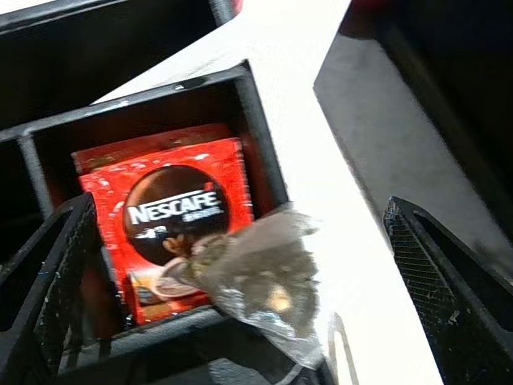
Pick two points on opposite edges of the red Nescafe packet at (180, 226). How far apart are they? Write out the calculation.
Actual span ≈ 6.2 cm
Opposite edges: (108, 251), (251, 203)
Span in the image = sqrt((251 - 108)^2 + (251 - 203)^2) = 151 px
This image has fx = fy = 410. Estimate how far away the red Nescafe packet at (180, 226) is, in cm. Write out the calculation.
Depth = focal length * actual span / span in the image = 410 * 6.2 / 151 = 16.8 cm
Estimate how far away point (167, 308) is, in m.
0.18
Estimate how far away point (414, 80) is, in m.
0.23
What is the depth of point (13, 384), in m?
0.07
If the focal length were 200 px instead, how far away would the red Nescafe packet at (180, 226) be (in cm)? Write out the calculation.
Depth = focal length * actual span / span in the image = 200 * 6.2 / 151 = 8.2 cm
